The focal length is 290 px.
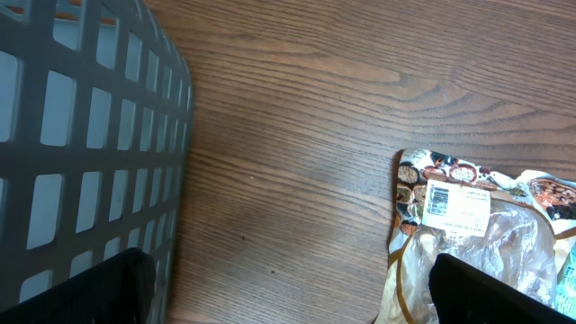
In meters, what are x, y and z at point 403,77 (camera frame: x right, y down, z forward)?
(0.113, -0.084, 0.287)

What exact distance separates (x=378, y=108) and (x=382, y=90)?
1.8 cm

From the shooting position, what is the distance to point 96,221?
142 mm

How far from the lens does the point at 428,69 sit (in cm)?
28.6

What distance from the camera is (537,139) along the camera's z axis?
0.917 feet

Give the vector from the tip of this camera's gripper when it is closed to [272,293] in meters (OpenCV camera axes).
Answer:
(-0.016, 0.098, 0.198)

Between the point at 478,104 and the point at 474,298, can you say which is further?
the point at 478,104

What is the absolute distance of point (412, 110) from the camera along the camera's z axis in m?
0.287

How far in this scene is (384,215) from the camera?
11.29 inches

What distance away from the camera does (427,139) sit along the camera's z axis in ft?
0.937

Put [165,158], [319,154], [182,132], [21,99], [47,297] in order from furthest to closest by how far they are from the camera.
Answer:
[319,154], [182,132], [165,158], [21,99], [47,297]

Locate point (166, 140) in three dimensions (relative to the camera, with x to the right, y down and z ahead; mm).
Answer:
(-96, -17, 227)

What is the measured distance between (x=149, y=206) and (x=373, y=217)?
0.655 feet

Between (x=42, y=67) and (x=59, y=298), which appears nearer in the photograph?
(x=59, y=298)

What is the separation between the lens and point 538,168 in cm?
28.0

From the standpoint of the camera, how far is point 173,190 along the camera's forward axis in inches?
10.24

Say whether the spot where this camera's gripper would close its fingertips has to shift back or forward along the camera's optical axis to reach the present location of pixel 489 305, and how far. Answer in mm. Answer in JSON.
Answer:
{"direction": "back", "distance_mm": 26}

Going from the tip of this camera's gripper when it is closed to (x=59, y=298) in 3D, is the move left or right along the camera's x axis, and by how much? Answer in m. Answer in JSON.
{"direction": "left", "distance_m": 0.048}

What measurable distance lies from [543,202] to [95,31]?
0.329 m

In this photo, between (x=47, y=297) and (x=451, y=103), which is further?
(x=451, y=103)

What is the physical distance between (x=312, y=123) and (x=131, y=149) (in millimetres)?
170

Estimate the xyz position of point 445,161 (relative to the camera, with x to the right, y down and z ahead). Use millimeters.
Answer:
(140, -2, 261)

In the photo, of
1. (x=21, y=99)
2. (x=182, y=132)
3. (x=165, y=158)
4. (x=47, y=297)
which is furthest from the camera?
(x=182, y=132)

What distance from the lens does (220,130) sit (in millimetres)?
297

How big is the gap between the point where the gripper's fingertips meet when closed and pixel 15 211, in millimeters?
91

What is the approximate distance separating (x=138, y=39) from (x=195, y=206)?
17.7 centimetres
